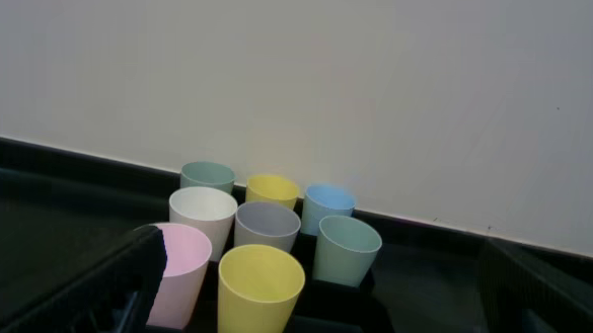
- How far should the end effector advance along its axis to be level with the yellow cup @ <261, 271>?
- 0.160 m
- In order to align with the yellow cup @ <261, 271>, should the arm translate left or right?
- Left
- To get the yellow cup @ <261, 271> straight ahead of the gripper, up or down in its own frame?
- Down
